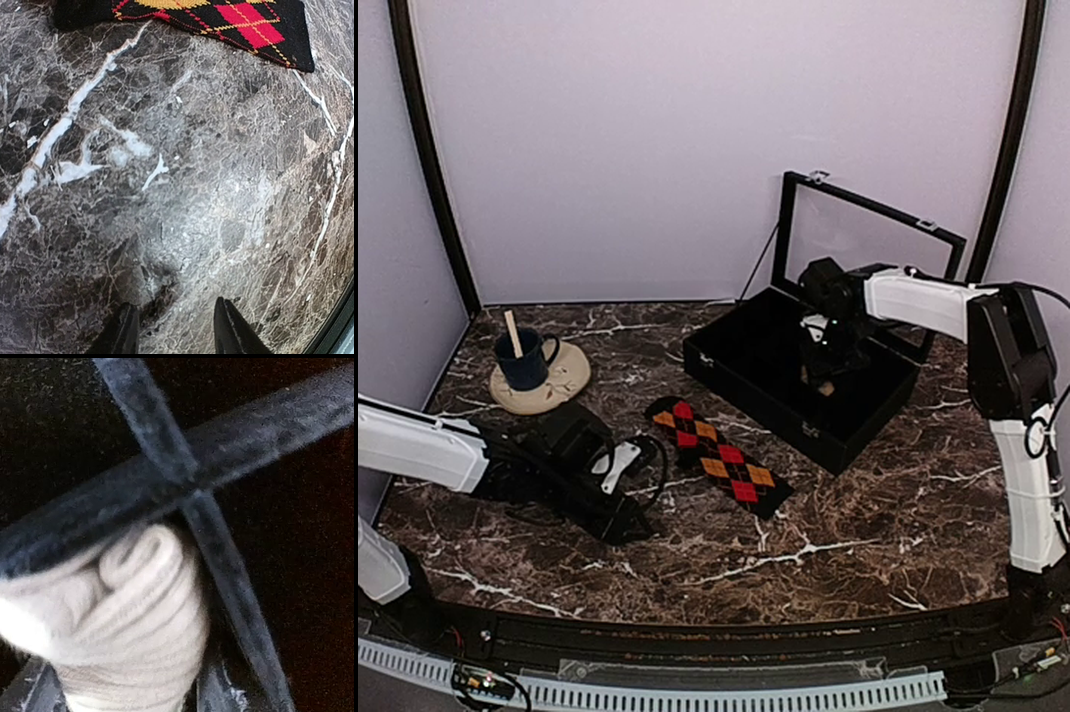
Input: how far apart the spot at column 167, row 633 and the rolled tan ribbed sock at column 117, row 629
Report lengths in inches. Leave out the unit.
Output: 0.4
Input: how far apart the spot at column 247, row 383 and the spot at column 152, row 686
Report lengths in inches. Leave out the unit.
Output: 3.3
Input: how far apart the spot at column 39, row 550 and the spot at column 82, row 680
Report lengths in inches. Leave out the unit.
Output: 1.4
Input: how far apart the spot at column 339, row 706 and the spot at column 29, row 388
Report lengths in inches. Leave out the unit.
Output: 5.0
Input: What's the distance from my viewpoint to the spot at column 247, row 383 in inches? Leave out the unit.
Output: 3.6
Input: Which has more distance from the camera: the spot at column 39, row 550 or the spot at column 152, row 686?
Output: spot at column 152, row 686
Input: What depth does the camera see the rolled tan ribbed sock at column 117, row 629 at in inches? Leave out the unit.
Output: 2.3
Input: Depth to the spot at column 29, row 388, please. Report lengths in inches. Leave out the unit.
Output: 3.2
